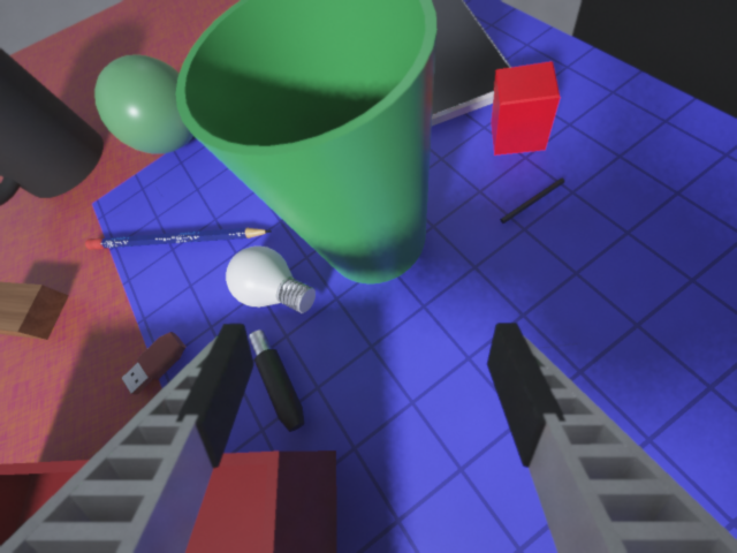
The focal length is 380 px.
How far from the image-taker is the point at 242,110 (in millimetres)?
142

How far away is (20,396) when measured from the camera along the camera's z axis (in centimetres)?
21.8

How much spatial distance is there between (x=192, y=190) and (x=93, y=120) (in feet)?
0.479

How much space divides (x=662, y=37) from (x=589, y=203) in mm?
490

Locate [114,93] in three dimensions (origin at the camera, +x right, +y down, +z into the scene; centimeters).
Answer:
(-15.1, -10.9, 22.5)

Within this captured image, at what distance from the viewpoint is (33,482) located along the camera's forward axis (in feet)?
0.625

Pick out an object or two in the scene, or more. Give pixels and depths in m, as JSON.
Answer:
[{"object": "ball", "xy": [142, 104], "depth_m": 0.228}, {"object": "bulb", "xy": [266, 280], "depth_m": 0.182}, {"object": "pencil", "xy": [174, 237], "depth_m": 0.232}, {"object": "plug", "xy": [276, 383], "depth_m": 0.175}, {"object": "block", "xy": [524, 107], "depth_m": 0.183}, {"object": "cup", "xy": [313, 92], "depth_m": 0.160}]

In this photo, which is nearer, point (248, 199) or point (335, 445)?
point (335, 445)

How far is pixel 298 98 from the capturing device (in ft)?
0.521

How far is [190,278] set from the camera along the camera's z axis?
0.226m

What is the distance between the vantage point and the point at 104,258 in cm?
24.8

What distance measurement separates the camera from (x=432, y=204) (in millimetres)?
210

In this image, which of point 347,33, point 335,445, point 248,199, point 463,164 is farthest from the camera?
point 248,199

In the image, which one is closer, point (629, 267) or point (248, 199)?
point (629, 267)

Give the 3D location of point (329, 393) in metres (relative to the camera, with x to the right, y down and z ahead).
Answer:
(-0.018, 0.055, 0.179)

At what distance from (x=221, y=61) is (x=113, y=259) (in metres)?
0.175

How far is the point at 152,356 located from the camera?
0.654ft

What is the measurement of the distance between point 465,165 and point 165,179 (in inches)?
8.08
